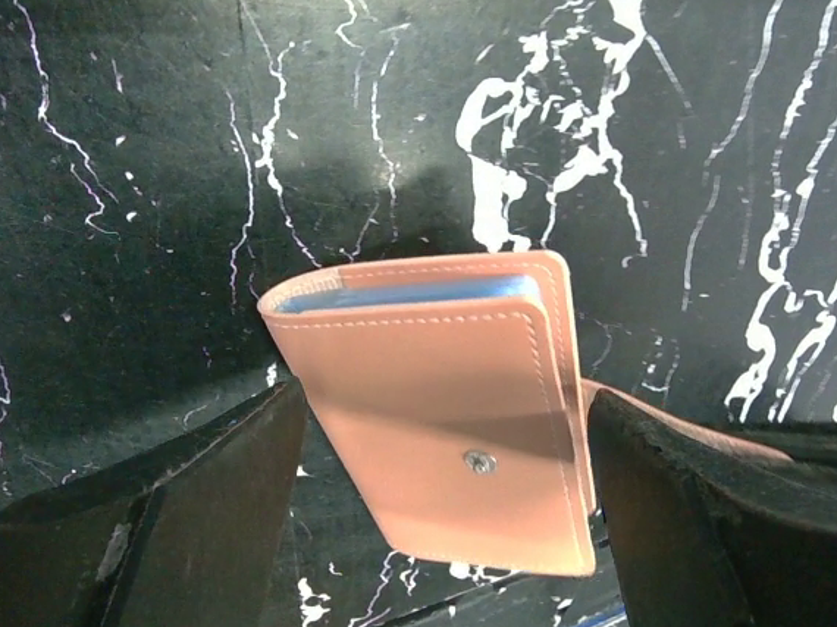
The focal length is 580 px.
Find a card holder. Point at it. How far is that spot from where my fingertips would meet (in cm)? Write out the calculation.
Where the fingertips would meet: at (443, 400), depth ≈ 14.9 cm
Card holder: at (447, 403), depth ≈ 14.4 cm
Ahead = object depth - fingertip depth = 14.4 - 14.9 = -0.5 cm
Right of the fingertips ≈ 0.1 cm
Down from the fingertips ≈ 0.0 cm
Straight-line distance = √(ahead² + right² + down²) = √((-0.5)² + 0.1² + 0.0²) = 0.5 cm
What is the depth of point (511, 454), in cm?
15.0
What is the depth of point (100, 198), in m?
0.126
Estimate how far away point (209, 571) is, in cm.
9.2
